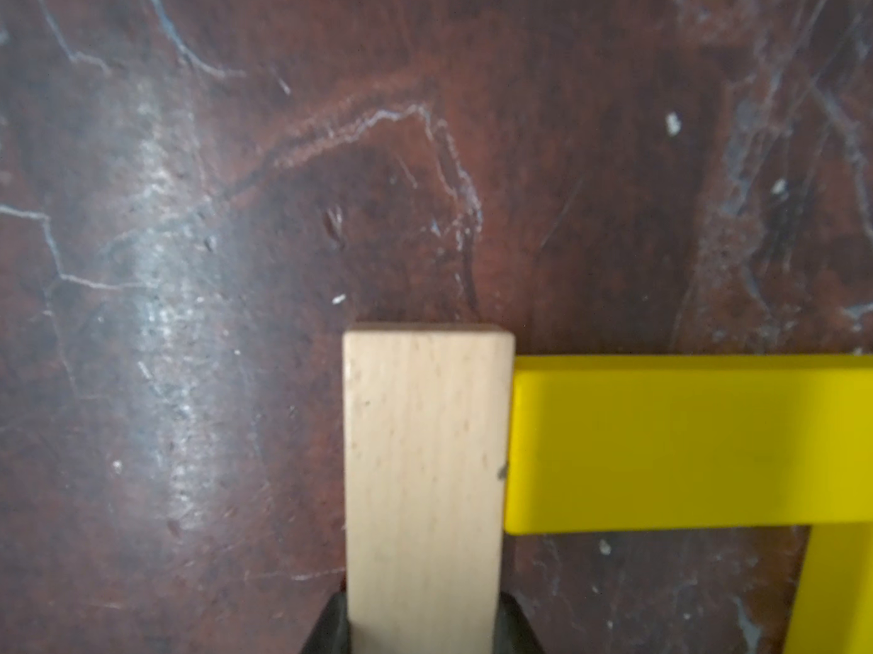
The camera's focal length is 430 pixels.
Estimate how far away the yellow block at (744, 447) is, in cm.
7.9
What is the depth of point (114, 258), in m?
0.079
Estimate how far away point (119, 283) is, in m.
0.080
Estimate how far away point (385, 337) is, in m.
0.070
